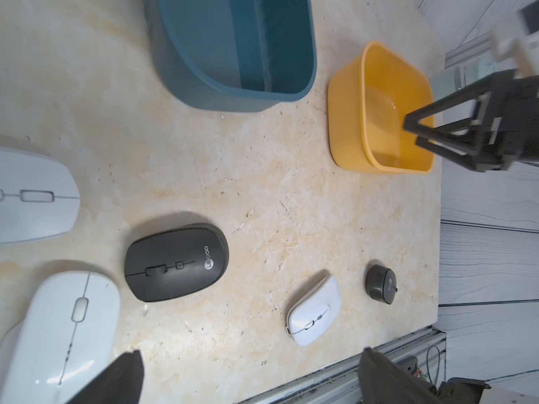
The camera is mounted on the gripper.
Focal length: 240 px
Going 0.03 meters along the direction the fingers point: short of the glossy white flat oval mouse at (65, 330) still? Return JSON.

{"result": true}

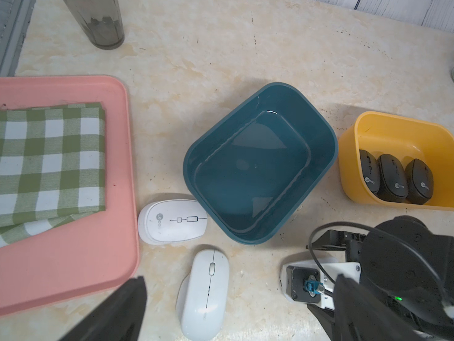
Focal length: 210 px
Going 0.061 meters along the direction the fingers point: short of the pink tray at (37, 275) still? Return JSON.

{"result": true}

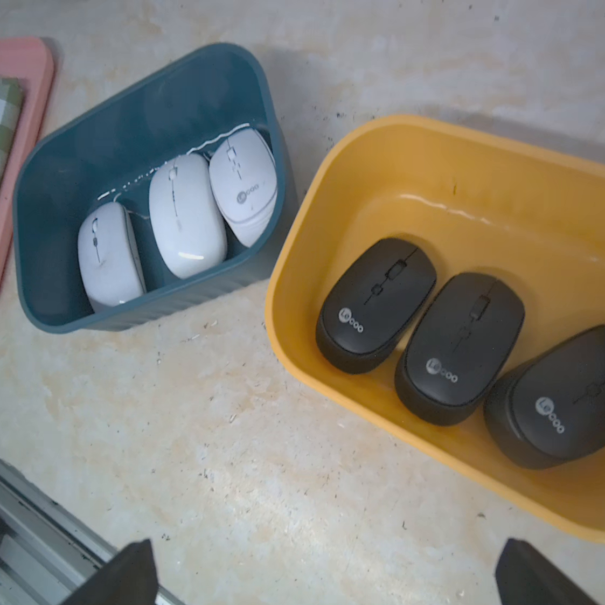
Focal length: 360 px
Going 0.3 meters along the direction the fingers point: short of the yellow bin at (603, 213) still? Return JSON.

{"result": false}

